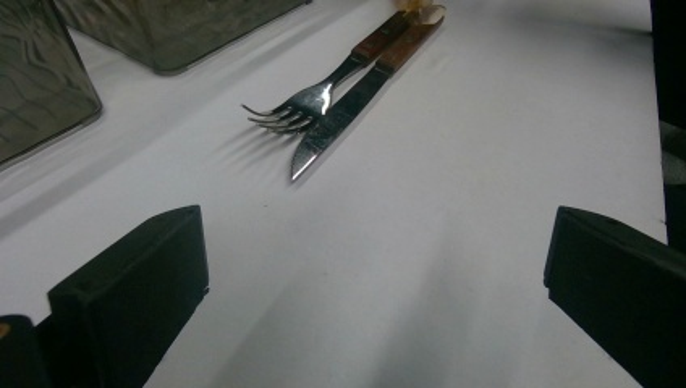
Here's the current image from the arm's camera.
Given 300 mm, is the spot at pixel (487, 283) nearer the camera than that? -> Yes.
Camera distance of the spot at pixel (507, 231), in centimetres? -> The depth is 16.1 cm.
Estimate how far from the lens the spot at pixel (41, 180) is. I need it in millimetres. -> Around 145 mm.
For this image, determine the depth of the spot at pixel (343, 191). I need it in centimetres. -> Somewhere near 16.3 cm.
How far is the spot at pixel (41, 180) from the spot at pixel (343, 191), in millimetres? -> My estimate is 128 mm.
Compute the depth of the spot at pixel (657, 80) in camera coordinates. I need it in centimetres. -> 28.8 cm.
